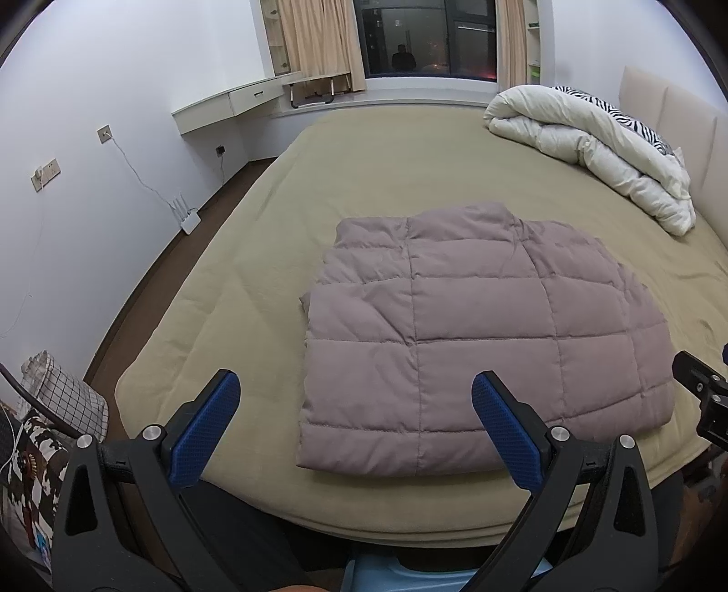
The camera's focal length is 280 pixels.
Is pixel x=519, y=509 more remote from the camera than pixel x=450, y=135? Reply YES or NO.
NO
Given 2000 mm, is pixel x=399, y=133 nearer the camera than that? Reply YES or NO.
YES
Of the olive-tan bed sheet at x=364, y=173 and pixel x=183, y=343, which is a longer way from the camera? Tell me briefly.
I think the olive-tan bed sheet at x=364, y=173.
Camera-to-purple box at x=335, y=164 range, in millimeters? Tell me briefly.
The camera can't see the purple box from here.
